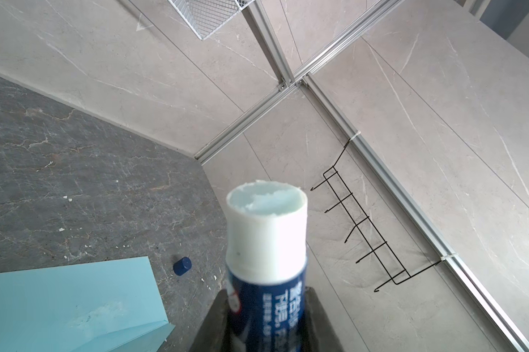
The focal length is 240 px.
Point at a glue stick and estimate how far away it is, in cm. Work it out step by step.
Position in the image: (276, 336)
Opposite edges: (227, 287), (303, 289)
Span in pixels = √((303 - 227)² + (289 - 287)²) = 76 px
Real span ≈ 2.1 cm
Depth = focal length × real span / span in pixels = 240 × 2.1 / 76 = 6.6 cm
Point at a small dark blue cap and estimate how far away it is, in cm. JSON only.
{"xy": [182, 265], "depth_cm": 46.4}
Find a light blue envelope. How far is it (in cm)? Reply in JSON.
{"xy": [68, 330], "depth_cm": 27.5}
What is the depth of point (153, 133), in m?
0.70
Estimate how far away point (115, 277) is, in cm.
35.8
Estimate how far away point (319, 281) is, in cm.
71.1
